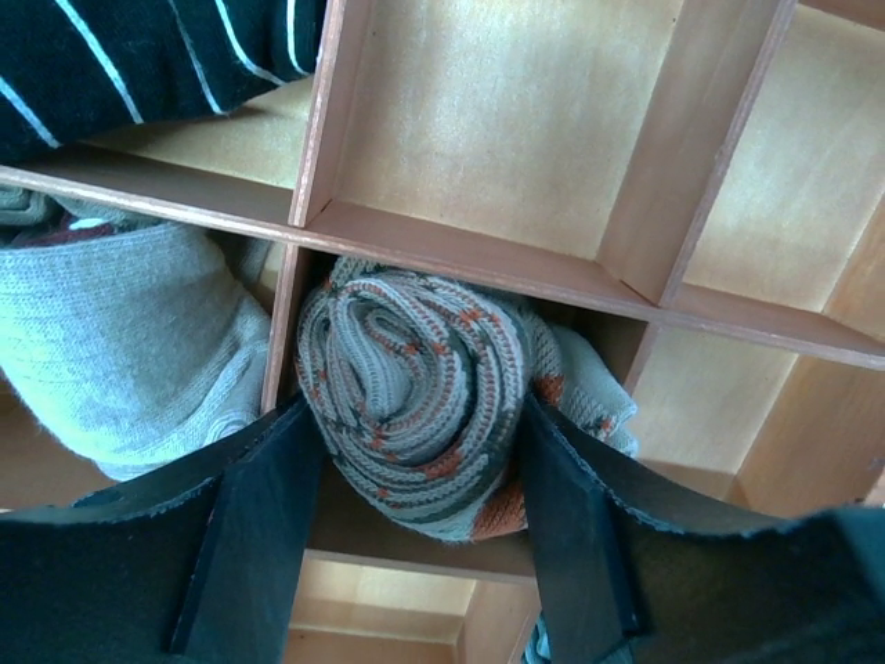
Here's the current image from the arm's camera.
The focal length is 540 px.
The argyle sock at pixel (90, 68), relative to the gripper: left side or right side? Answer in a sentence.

I'm going with left.

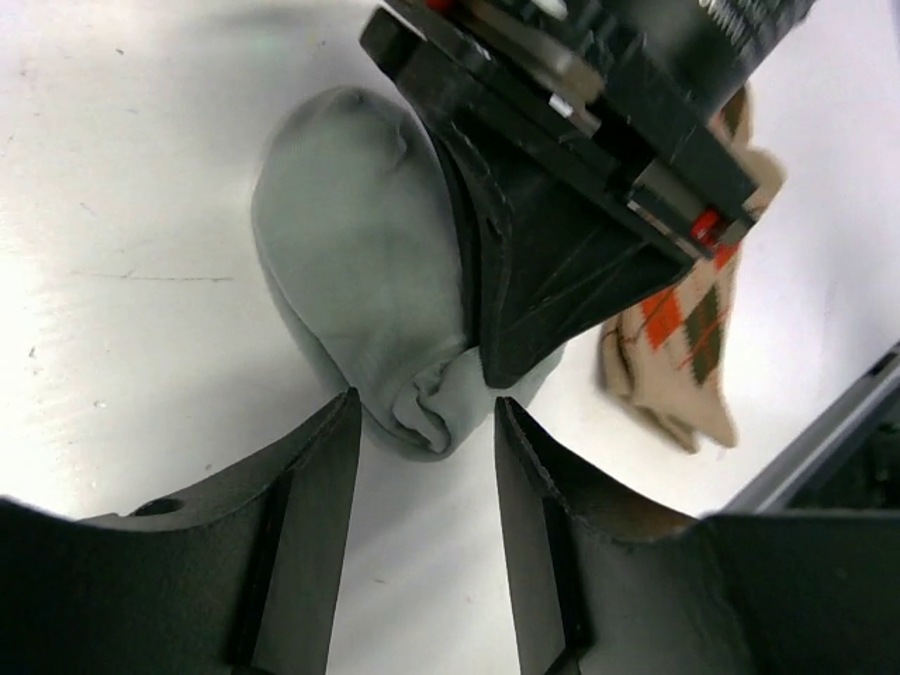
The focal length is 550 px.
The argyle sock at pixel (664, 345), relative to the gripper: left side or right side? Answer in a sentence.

I'm going with right.

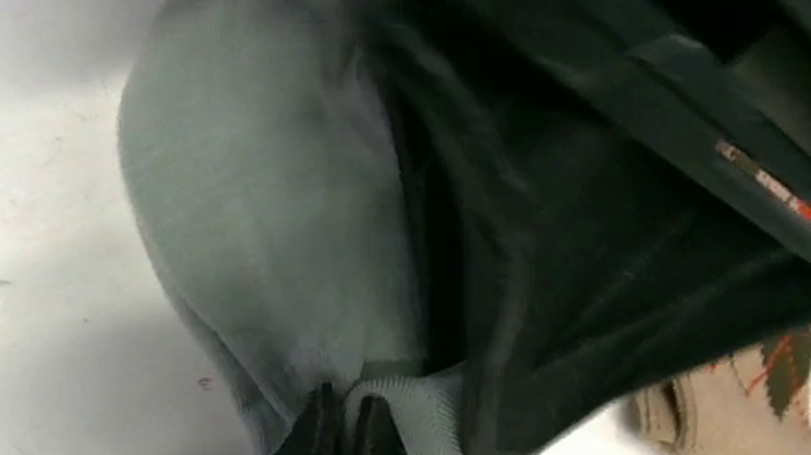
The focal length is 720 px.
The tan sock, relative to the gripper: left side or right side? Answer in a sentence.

I'm going with right.

